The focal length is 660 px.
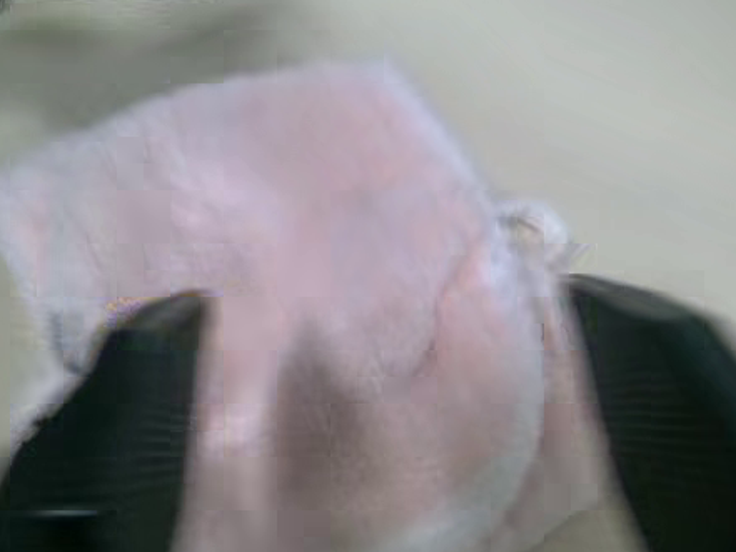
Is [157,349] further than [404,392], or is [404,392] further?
[404,392]

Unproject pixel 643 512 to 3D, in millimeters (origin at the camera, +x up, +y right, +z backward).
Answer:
(-28, 32, -79)

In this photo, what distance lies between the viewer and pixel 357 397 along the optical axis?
0.403ft

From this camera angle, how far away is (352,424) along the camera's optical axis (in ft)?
0.39

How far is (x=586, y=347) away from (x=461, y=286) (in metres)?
0.04

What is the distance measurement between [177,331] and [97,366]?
12 mm

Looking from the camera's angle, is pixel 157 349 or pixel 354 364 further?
pixel 354 364

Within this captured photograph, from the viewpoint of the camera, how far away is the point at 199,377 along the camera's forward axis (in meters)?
0.09

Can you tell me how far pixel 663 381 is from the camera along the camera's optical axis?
78 mm

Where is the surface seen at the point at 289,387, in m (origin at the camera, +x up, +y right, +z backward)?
(-0.021, -0.015, -0.125)

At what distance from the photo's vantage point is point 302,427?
0.12 metres

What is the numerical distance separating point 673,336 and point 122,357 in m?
0.06

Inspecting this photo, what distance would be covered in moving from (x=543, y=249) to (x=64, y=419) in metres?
0.13

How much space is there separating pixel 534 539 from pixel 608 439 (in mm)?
43

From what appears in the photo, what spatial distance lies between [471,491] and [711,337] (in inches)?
2.20

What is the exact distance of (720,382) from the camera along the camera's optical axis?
7.2 cm

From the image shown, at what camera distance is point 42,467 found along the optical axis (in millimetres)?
62

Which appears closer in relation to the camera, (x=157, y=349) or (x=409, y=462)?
(x=157, y=349)

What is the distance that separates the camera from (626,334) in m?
0.09

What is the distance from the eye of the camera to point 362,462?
11.7 cm

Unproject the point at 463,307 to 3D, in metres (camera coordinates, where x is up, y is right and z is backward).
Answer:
(-0.006, 0.019, -0.134)
